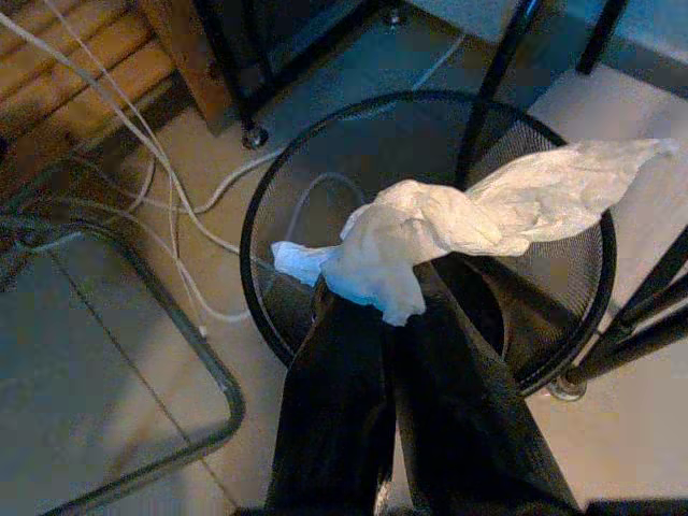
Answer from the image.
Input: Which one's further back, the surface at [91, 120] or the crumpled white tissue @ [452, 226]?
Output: Comparing the surface at [91, 120] with the crumpled white tissue @ [452, 226], the object at greater depth is the surface at [91, 120].
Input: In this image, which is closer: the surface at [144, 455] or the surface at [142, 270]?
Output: Looking at the surface at [144, 455] and the surface at [142, 270], what sits nearer the lens is the surface at [144, 455].
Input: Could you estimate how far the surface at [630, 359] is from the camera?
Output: The surface at [630, 359] has a depth from the camera of 366 mm.
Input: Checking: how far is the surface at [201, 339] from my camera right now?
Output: Measured from the camera, the surface at [201, 339] is 584 mm away.
